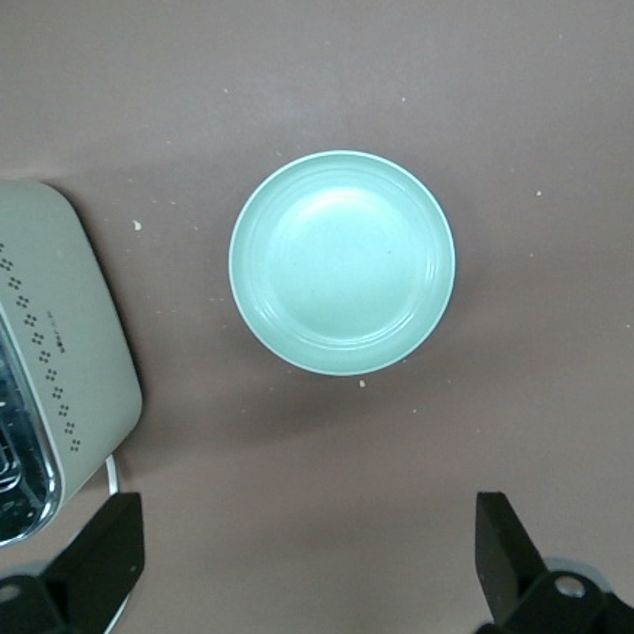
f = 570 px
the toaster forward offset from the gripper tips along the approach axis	184 millimetres
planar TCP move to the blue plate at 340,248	3 millimetres right, 69 millimetres up
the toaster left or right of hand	Left
